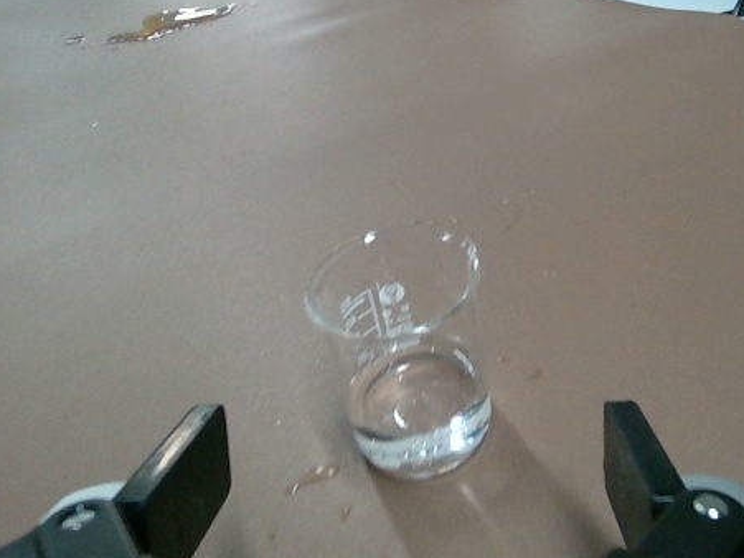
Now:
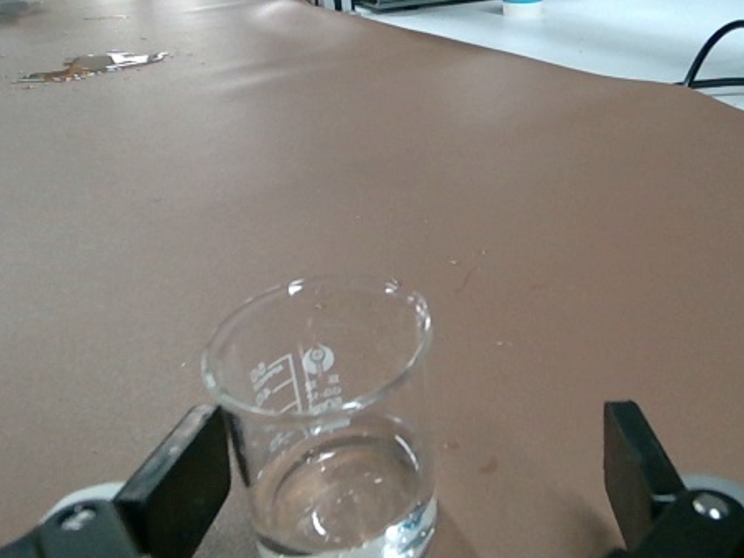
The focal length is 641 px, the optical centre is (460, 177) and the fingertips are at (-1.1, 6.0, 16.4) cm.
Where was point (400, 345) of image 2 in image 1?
[456, 280]
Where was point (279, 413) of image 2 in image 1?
[363, 336]
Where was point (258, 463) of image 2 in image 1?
[350, 372]
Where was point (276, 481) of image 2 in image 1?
[365, 386]
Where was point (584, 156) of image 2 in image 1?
[630, 94]
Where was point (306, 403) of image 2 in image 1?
[384, 327]
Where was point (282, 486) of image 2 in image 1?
[370, 390]
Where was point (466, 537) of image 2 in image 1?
[515, 428]
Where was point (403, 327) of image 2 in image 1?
[458, 267]
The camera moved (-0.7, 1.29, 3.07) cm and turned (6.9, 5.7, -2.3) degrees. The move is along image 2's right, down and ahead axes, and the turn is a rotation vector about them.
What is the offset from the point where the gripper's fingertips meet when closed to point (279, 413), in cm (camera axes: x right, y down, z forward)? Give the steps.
In image 1: (363, 336)
Lens distortion: small
With the camera's turn undone = (363, 336) rotated by (-6.9, -5.7, 2.3) degrees = (283, 420)
Shift in y = 420 - 413 = 7 px, too small to triangulate
Depth: about 14.9 cm
Right of the camera = (x - centre x) * depth / focal length = (279 - 460) * 14.9 / 641 = -4.2 cm
Down from the camera = (y - centre y) * depth / focal length = (413 - 177) * 14.9 / 641 = 5.5 cm
Offset = (right, down, depth) - fingertips = (-4.2, 5.5, 14.9) - (-1.1, 6.0, 16.4) = (-3.1, -0.5, -1.5) cm
Would closing now pinch that exact spot? maybe
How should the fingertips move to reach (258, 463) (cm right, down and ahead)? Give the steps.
In image 1: (350, 372)
Lens distortion: small
With the camera's turn undone = (350, 372) rotated by (-6.9, -5.7, 2.3) degrees = (266, 460)
Shift in x = 266 - 258 = 8 px, too small to triangulate
Depth: about 15.1 cm
Right of the camera = (x - centre x) * depth / focal length = (258 - 460) * 15.1 / 641 = -4.8 cm
Down from the camera = (y - centre y) * depth / focal length = (463 - 177) * 15.1 / 641 = 6.7 cm
Offset = (right, down, depth) - fingertips = (-4.8, 6.7, 15.1) - (-1.1, 6.0, 16.4) = (-3.7, 0.7, -1.3) cm
Would closing now pinch that exact spot? maybe
